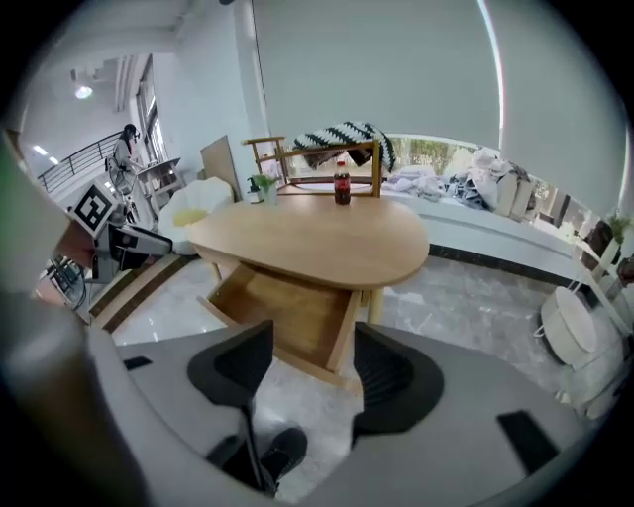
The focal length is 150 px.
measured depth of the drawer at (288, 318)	33.2 cm
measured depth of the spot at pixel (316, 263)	30.8 cm
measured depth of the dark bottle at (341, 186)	51.6 cm
